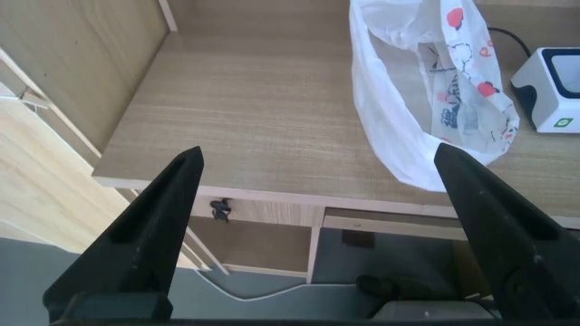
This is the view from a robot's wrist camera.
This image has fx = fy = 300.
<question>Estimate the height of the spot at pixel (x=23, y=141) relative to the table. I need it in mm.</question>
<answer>19 millimeters</answer>
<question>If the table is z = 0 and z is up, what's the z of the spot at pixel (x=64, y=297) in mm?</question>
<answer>267 millimeters</answer>
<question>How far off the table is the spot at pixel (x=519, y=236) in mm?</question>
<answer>262 millimeters</answer>
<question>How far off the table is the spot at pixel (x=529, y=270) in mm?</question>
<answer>260 millimeters</answer>
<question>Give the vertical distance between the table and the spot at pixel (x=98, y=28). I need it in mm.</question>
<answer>99 millimeters</answer>
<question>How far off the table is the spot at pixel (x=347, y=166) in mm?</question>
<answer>0 millimeters</answer>
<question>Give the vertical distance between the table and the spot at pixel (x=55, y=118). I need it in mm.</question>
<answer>61 millimeters</answer>
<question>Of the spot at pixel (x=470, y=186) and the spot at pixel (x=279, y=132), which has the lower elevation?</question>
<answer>The spot at pixel (x=279, y=132)</answer>
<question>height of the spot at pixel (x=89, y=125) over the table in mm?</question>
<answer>21 millimeters</answer>
